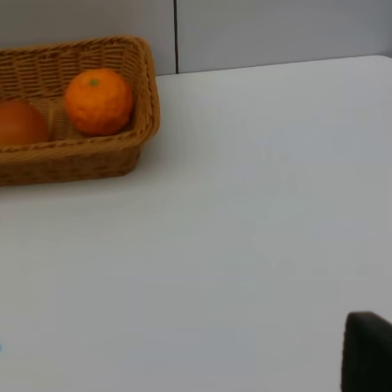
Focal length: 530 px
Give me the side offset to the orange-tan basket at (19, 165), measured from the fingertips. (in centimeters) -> Left by 12.4cm.
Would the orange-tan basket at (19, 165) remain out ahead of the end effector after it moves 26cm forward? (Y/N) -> Y.
